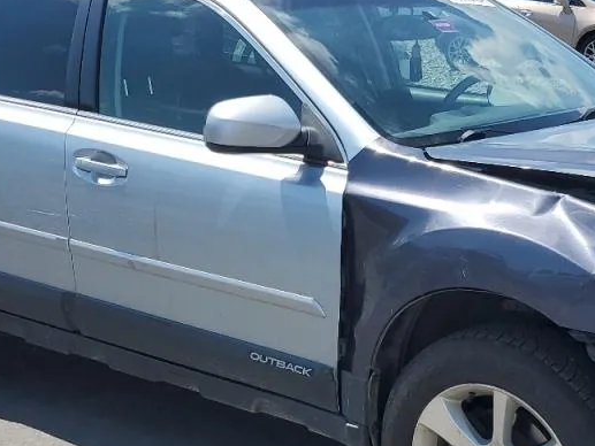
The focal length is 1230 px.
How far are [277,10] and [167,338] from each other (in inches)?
48.4

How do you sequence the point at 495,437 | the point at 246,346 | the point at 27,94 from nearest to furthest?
the point at 495,437, the point at 246,346, the point at 27,94

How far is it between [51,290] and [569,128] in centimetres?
210

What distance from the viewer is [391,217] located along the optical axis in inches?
146

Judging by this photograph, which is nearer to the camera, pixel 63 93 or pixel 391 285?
pixel 391 285

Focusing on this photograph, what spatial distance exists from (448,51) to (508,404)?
1.68 m

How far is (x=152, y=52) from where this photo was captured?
4630mm

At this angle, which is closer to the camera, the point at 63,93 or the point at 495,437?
the point at 495,437

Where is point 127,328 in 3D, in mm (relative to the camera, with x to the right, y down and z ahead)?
(-630, 393, 4605)

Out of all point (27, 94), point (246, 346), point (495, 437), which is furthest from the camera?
point (27, 94)

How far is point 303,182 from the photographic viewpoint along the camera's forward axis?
3.97m

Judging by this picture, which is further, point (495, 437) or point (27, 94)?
point (27, 94)

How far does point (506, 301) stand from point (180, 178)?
1.32 meters

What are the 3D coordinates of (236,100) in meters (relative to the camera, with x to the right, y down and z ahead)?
(-0.19, -0.38, 3.91)

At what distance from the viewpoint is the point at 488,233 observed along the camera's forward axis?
3444 mm

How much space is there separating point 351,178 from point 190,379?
1.07 meters

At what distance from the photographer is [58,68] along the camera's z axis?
490cm

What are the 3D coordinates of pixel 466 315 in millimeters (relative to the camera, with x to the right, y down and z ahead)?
(523, 286, 3757)

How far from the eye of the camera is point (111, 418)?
5.33 m

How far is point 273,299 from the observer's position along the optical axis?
4054 millimetres

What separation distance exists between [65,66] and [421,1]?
1.41 meters

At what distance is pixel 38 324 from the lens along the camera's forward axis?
5.03 m

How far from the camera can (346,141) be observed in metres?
3.93
